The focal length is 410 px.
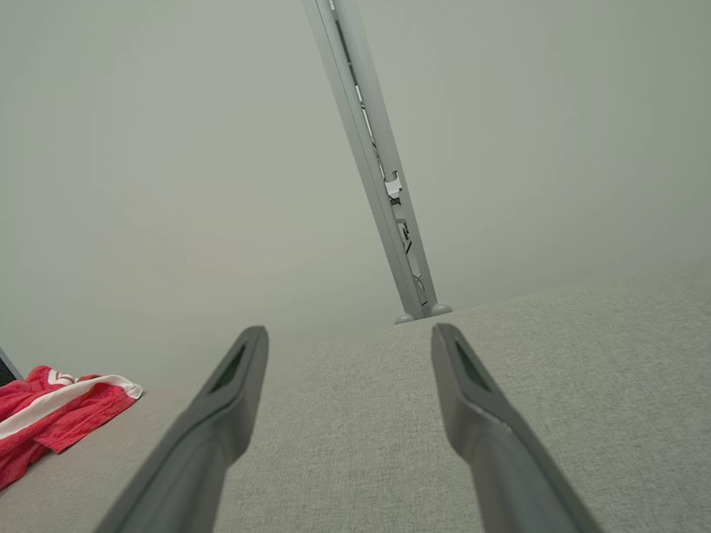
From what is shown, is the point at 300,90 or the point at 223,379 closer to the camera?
the point at 223,379

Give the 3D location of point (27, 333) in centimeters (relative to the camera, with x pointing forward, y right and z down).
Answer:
(87.8, -73.9, 15.1)

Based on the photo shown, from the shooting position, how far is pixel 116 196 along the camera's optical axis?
2.377 ft

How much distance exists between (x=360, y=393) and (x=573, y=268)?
500mm

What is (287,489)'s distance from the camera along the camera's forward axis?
28.4 centimetres

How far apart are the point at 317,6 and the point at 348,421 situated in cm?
56.4

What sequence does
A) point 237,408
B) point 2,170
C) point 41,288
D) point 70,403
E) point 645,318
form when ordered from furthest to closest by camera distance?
point 41,288 > point 2,170 > point 70,403 > point 645,318 > point 237,408

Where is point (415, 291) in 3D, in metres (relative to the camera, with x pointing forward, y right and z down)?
(0.749, 0.109, 0.045)

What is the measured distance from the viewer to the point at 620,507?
20.6cm

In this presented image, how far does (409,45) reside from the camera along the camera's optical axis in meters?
0.597

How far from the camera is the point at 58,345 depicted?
2.898 ft

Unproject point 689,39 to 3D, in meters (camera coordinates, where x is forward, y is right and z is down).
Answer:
(0.538, 0.448, -0.304)

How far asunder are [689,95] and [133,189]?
88.4 cm

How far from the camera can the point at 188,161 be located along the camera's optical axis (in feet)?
2.266

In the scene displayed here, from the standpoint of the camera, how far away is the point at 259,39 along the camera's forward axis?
60.8 centimetres

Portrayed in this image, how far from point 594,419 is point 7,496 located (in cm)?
55.1

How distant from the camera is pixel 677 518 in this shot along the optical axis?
19.3 cm

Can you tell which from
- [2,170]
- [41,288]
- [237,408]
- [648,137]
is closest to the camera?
[237,408]

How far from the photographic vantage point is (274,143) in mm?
667

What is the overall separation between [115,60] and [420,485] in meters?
0.735

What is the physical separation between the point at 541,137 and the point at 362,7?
0.327 m

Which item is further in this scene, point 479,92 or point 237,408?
point 479,92

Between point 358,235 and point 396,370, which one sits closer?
point 396,370
